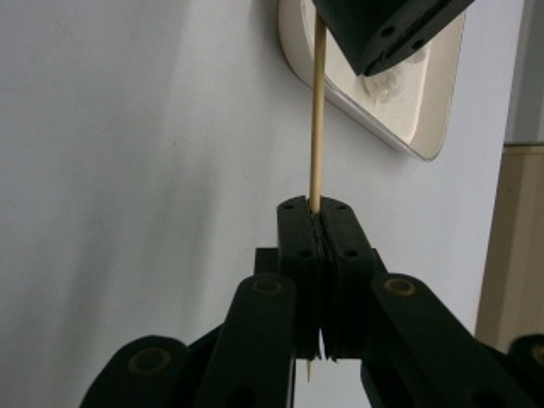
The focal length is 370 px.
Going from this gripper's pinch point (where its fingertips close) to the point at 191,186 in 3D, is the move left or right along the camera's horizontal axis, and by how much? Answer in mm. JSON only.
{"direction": "left", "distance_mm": 38}

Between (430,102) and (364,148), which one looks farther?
(430,102)

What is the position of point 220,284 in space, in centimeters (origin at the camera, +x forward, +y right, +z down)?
(13.4, -1.9, 2.9)

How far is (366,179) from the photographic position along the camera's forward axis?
0.202 meters

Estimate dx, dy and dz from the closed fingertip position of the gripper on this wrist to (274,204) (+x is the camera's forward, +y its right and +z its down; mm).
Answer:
(39, -10, -6)

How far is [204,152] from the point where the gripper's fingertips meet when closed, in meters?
0.043

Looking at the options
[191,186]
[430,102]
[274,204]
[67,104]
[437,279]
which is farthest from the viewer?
[437,279]

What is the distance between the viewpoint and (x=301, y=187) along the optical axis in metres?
0.163

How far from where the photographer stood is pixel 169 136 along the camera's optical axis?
0.376ft

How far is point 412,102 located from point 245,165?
14.3cm

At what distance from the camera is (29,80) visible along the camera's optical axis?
8.8cm

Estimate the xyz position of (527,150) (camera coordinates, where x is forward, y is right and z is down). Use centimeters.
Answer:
(122.5, 86.8, -18.2)

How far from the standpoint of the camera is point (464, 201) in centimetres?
32.9

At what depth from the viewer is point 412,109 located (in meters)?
0.230

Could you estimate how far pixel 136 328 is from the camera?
11.2cm

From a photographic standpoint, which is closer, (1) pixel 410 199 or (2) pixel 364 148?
(2) pixel 364 148

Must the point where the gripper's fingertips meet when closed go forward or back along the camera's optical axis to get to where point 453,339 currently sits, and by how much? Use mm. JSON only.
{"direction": "back", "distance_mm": 58}

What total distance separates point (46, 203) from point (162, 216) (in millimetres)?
32

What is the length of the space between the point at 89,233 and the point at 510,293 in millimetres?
1441

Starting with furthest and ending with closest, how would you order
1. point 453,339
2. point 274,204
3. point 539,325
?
1. point 539,325
2. point 274,204
3. point 453,339

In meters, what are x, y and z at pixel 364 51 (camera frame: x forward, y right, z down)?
(0.070, 0.018, -0.029)

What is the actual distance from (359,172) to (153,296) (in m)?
0.125

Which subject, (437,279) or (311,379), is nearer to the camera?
(311,379)

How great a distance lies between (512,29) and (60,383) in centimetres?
51.0

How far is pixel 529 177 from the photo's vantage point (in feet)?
3.980

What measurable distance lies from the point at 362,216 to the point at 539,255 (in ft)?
4.181

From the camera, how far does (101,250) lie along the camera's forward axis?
0.102 meters
